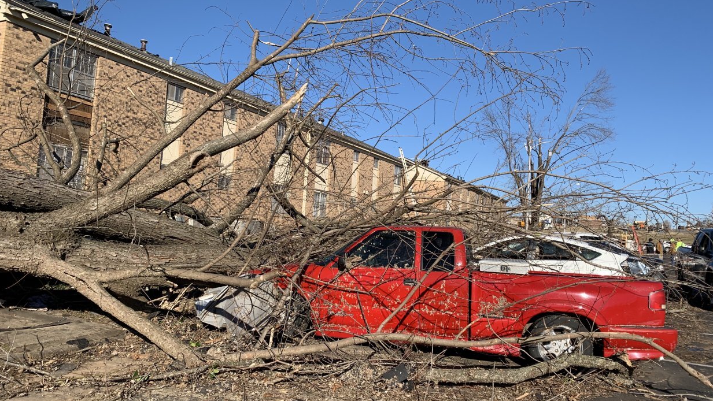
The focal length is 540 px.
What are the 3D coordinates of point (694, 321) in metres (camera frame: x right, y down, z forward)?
(5.42, 1.94, 8.59)

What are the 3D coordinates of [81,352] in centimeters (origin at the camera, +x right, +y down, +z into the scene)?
(-283, 156, 554)

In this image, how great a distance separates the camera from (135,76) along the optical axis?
56.1 feet

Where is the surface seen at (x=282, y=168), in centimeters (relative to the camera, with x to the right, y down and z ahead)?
(-106, -46, 770)

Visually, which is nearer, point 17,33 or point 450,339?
point 450,339

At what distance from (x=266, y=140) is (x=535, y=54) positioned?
530 cm

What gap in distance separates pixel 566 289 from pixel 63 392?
15.6ft

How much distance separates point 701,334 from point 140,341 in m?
8.36

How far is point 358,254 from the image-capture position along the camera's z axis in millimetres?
6139

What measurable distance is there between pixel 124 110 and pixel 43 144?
878 cm

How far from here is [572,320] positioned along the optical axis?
218 inches

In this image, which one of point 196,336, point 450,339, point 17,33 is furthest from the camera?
point 17,33

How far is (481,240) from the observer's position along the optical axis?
600 centimetres

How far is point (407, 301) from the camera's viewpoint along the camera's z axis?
5522 mm

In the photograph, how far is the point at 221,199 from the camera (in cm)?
633

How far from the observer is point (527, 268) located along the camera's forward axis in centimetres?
714

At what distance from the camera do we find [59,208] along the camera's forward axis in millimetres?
6671

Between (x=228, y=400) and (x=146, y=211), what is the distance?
377cm

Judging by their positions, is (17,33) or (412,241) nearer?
(412,241)

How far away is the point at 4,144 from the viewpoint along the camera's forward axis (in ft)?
39.9

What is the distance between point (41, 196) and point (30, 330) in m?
1.58

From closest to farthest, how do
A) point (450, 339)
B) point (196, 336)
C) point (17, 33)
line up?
point (450, 339), point (196, 336), point (17, 33)
